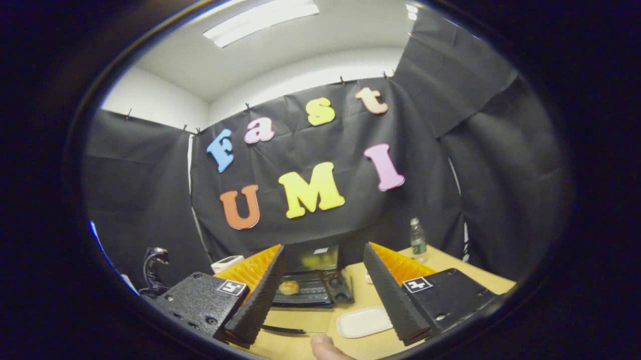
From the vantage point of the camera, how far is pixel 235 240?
3.003ft

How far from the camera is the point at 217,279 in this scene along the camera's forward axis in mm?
65

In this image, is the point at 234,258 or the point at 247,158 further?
the point at 247,158

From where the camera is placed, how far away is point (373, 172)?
0.919 m

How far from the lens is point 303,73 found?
1393 millimetres

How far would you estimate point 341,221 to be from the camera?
888mm

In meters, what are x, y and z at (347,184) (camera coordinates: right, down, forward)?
(0.146, 0.008, 0.940)

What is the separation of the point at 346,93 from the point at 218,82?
1806 millimetres

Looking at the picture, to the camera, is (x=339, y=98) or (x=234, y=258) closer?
(x=234, y=258)

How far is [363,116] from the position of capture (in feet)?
3.308

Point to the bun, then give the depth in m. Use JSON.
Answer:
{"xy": [289, 287], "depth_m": 0.475}

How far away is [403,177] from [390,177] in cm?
8.1

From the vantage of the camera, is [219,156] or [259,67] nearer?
[219,156]

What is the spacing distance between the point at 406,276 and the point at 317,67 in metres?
2.064

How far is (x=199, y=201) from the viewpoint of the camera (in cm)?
92.0

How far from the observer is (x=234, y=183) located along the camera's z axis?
1002 millimetres

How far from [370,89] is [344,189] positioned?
0.959 metres

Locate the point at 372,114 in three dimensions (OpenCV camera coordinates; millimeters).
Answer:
(357, -554, 1005)

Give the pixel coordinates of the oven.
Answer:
(310, 280)
